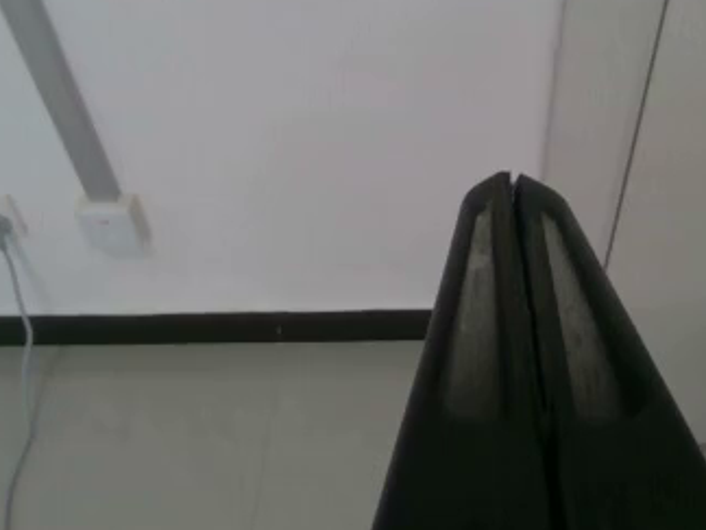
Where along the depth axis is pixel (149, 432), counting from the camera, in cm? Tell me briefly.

About 121.0 cm.

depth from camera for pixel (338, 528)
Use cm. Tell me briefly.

107.9 cm.

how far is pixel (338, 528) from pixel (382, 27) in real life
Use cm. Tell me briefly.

Somewhere around 71.2 cm.

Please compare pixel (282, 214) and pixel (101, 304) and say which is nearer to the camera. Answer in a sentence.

Pixel (282, 214) is nearer the lens.

